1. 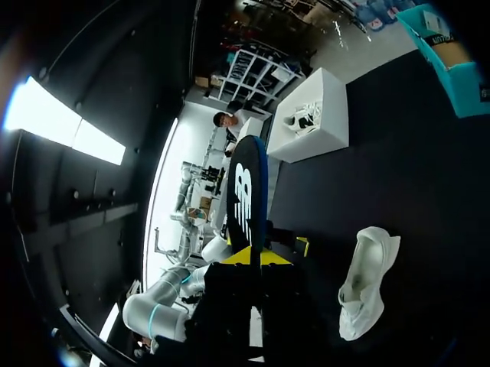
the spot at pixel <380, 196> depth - 0.32 meters.
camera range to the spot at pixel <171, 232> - 4.14 meters.
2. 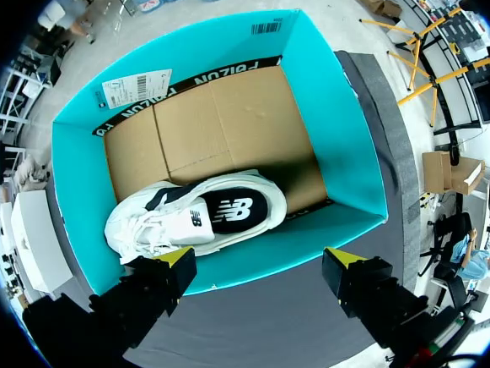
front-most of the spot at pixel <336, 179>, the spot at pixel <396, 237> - The spot at pixel <336, 179>.
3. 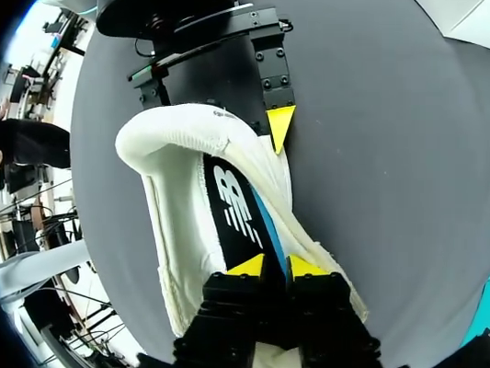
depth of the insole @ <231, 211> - 0.13 meters.
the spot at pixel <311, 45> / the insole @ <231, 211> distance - 0.17 meters.
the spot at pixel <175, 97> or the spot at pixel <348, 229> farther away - The spot at pixel <175, 97>.
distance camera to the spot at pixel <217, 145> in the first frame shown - 4.46 meters.
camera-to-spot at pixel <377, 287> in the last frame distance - 0.14 meters.
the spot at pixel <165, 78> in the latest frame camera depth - 0.20 meters.
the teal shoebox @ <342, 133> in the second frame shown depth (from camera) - 0.19 meters.
